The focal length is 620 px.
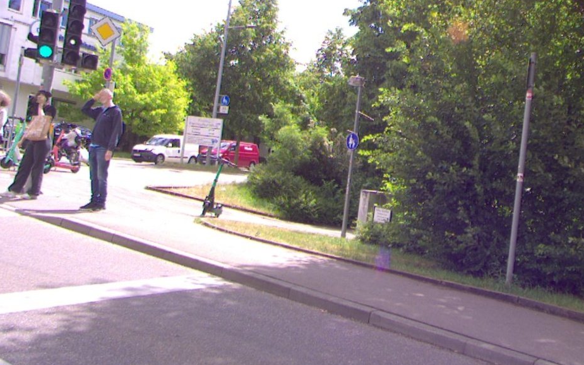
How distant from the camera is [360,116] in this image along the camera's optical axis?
2487 centimetres

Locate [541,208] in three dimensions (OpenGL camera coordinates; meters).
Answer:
(3.55, -0.36, -8.46)

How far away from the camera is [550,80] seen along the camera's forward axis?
28.4 feet

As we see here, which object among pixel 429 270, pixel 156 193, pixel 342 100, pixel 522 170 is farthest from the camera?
pixel 342 100

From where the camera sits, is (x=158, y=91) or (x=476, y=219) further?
(x=158, y=91)

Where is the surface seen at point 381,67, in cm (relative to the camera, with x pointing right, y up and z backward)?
(383, 469, -2607)

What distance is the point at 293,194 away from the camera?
825 inches

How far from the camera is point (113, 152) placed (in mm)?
10674

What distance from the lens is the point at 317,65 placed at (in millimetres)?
36801

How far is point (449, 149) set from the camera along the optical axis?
914cm

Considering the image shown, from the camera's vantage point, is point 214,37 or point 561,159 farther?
point 214,37

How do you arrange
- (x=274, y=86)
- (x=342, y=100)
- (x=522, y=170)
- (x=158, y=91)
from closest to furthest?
(x=522, y=170) → (x=342, y=100) → (x=274, y=86) → (x=158, y=91)

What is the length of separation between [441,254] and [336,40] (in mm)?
28935

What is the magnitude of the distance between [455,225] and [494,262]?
29.4 inches

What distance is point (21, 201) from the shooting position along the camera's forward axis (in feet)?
35.8

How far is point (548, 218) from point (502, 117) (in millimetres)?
1859

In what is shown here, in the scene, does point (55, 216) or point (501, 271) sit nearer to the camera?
point (501, 271)

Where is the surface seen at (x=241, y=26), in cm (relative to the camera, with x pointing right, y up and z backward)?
(-214, 669, -2818)

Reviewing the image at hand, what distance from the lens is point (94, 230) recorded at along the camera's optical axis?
28.8 ft

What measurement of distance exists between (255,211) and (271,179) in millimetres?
1747

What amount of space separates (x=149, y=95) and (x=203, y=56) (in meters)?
20.4

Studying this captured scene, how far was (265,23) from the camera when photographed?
28.6 meters

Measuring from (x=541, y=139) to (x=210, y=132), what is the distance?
20084 millimetres
